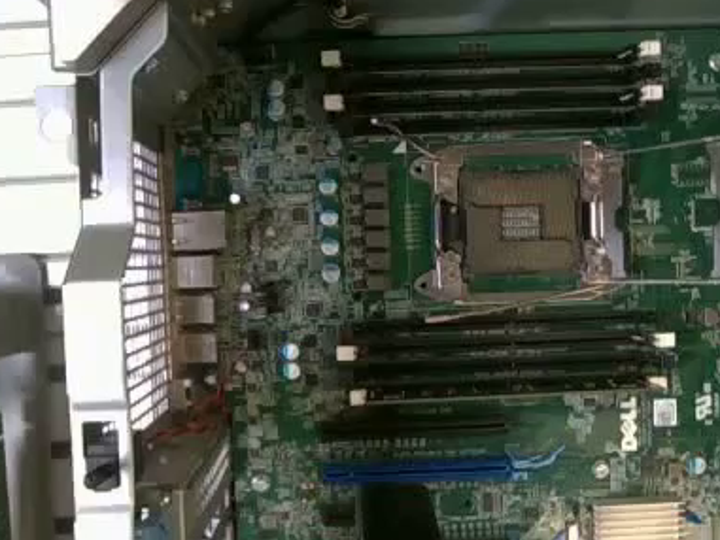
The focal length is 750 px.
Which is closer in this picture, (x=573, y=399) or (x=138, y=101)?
(x=138, y=101)

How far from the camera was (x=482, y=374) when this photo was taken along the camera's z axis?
1.171 ft

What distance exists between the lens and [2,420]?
369 millimetres

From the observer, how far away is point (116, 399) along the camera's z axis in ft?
0.67

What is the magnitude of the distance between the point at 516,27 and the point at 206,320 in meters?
0.20

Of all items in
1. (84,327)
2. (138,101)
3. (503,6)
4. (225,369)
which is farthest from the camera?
(225,369)

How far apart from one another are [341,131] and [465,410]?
0.15m

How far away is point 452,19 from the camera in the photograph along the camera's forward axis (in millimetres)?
345

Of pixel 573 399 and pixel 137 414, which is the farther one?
pixel 573 399

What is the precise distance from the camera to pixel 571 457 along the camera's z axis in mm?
361

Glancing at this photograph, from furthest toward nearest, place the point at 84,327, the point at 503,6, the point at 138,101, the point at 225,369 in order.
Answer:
the point at 225,369, the point at 503,6, the point at 138,101, the point at 84,327

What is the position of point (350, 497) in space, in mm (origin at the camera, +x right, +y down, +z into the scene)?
(-5, 110, 358)

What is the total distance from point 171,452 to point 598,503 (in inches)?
8.16

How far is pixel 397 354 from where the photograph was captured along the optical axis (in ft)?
1.16

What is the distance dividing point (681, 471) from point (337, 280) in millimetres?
191

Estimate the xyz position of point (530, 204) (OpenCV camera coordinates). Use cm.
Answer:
(8.1, -3.1, 35.9)

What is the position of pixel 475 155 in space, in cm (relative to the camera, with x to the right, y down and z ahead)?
(5.5, -5.4, 35.8)

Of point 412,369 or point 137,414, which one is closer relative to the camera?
point 137,414

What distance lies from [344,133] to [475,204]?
2.78 inches

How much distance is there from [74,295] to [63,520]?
0.22 metres

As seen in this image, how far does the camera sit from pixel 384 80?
35.4cm

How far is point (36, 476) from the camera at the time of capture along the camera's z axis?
37.2 centimetres

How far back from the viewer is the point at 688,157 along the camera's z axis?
0.36 meters
